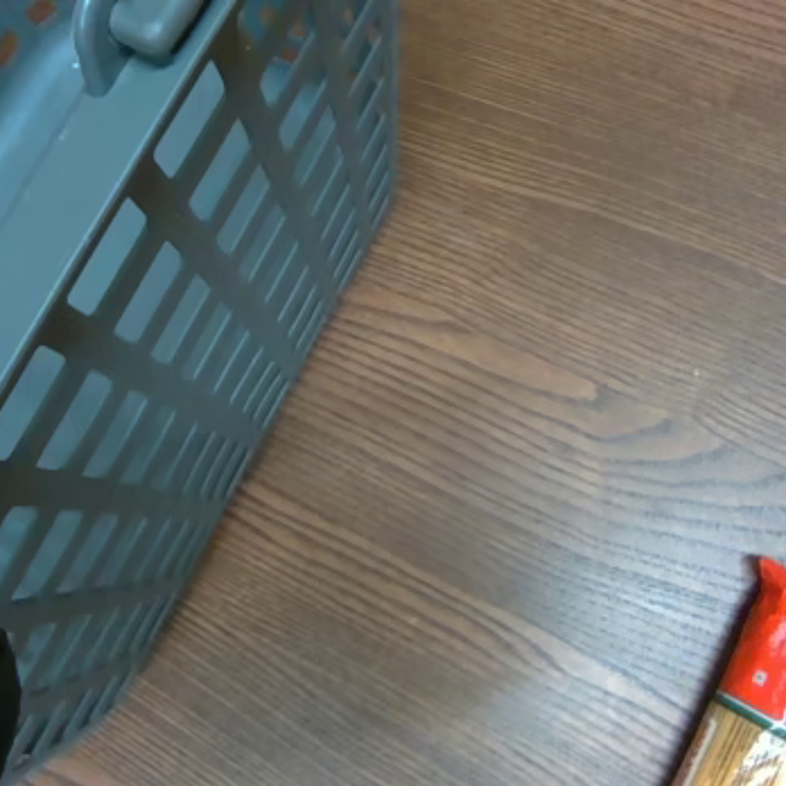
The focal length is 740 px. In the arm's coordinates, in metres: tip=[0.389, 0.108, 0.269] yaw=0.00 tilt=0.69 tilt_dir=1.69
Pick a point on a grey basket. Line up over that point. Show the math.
Grey basket: at (25, 224)
Going straight down, the gripper lands at: (444, 604)
Offset right in the image ≈ -0.071 m
Offset up in the image ≈ 0.076 m
Image right, in the arm's axes = (cos(yaw), sin(yaw)) = (cos(0.00), sin(0.00)) = (1.000, 0.000)
Image up, in the arm's axes = (-sin(yaw), cos(yaw)) = (0.000, 1.000)
Move = offset right × image right + offset up × image up = -0.071 × (1.000, 0.000) + 0.076 × (0.000, 1.000) = (-0.071, 0.076) m
Target = tip + move = (0.389, 0.108) + (-0.071, 0.076) = (0.318, 0.184) m
Distance to move = √((-0.071)² + 0.076²) = 0.104 m
Lined up before moving (within 0.02 m)? 0.104 ≥ 0.02, so no
